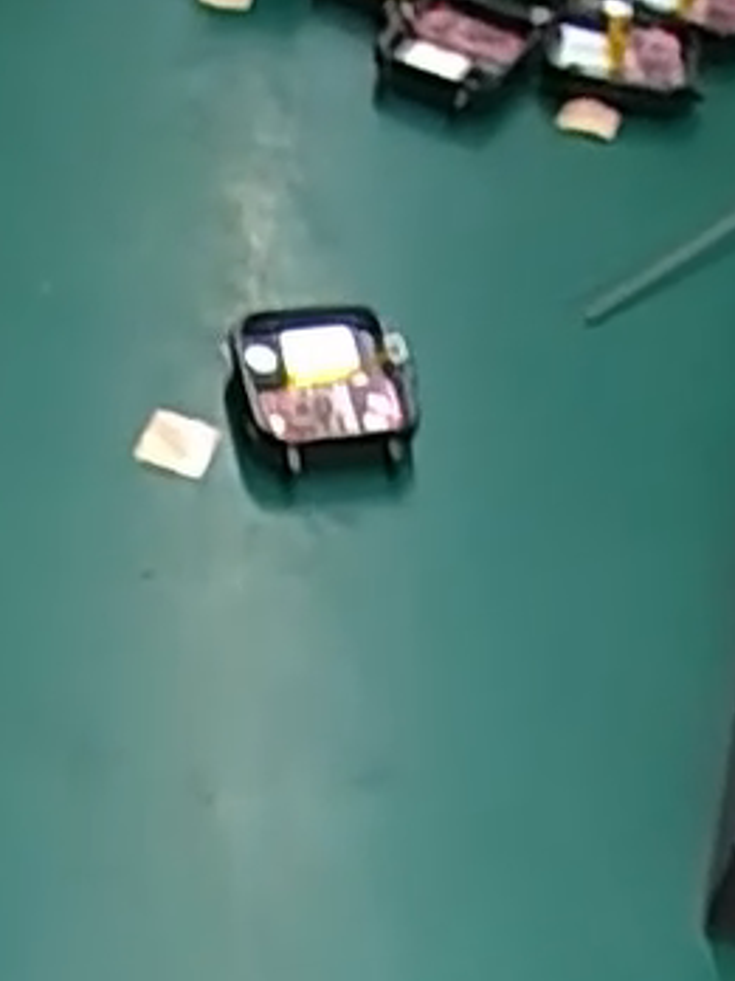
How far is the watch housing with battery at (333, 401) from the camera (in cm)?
40.1
